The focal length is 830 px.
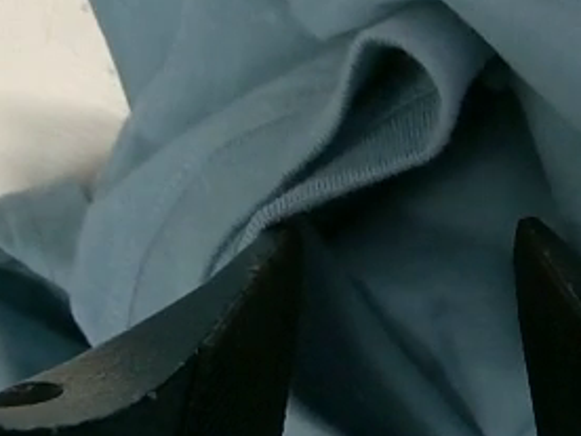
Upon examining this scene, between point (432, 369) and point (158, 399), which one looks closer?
point (158, 399)

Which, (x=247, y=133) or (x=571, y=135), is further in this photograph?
(x=247, y=133)

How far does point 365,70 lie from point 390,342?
0.061 meters

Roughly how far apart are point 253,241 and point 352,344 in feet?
0.137

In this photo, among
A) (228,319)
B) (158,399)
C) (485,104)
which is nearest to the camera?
(158,399)

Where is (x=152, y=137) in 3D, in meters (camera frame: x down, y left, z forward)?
(-0.018, 0.030, 0.191)

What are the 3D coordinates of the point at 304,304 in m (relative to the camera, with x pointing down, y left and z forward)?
(0.017, -0.003, 0.172)

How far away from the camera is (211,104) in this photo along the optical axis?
0.599ft

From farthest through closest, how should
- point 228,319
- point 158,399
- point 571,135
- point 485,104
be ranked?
point 485,104 > point 571,135 > point 228,319 > point 158,399

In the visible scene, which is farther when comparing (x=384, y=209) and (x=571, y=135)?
(x=384, y=209)

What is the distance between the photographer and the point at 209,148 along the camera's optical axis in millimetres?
169

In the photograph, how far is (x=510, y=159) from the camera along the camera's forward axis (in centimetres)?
16.1

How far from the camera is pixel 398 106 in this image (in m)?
0.143

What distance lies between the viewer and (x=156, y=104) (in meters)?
0.192

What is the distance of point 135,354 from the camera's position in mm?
95

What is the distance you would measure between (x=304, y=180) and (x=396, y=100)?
22 mm

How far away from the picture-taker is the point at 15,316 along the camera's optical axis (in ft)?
0.801

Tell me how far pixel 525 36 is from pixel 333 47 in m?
0.045

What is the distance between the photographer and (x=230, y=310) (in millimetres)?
107

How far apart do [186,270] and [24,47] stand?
139mm

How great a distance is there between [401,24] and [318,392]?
3.16 inches

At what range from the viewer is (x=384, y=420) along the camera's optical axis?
0.576 feet

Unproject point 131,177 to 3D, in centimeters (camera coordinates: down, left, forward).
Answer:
(-0.9, 3.3, 18.2)
